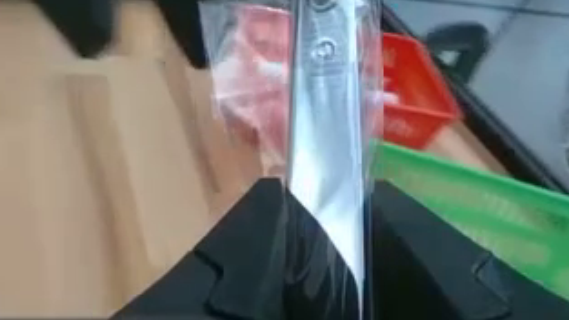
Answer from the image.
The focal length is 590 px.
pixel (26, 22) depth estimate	0.449 m
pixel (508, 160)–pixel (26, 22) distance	0.392 m
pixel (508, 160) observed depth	0.467 m
